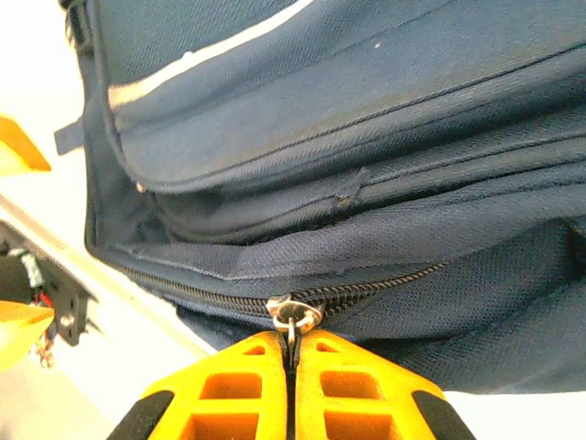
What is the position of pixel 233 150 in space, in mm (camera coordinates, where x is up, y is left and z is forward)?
(23, 21, 122)

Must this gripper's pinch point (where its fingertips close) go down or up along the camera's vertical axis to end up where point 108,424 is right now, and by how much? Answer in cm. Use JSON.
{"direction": "down", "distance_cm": 18.3}

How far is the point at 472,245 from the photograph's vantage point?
8.7 centimetres

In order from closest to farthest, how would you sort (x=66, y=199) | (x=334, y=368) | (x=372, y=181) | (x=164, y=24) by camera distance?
(x=334, y=368) → (x=372, y=181) → (x=164, y=24) → (x=66, y=199)

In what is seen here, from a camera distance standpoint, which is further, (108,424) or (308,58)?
(108,424)

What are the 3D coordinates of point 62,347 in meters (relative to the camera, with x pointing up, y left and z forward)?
(-0.149, 0.268, 0.409)

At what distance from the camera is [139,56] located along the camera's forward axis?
0.483 ft

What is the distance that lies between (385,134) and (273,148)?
3.5cm

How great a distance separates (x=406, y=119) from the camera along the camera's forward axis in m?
0.09

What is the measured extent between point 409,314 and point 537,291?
0.03m

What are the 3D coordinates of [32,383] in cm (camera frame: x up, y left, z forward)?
(-21.8, 34.7, 46.9)

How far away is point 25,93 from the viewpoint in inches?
14.38

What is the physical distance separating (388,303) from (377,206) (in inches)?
1.08

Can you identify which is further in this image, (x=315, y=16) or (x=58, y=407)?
(x=58, y=407)

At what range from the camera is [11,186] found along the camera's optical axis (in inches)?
16.50

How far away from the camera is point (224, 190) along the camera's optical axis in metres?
0.13

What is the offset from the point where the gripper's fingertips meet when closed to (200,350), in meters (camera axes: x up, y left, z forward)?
(-0.067, 0.074, 0.183)

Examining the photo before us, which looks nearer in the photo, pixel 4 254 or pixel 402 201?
pixel 402 201

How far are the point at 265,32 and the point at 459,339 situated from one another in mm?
113

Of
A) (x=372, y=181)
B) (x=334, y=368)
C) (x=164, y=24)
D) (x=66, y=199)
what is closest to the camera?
(x=334, y=368)

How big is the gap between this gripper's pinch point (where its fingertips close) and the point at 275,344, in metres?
0.01

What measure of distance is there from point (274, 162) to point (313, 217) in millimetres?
21

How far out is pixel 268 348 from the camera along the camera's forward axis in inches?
3.15

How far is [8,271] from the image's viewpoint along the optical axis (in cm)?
37.9

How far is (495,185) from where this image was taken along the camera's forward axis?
0.09 meters

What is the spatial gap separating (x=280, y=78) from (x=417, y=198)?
2.39 inches

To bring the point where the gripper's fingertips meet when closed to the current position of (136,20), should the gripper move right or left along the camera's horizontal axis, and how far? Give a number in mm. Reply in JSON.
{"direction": "left", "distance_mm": 65}
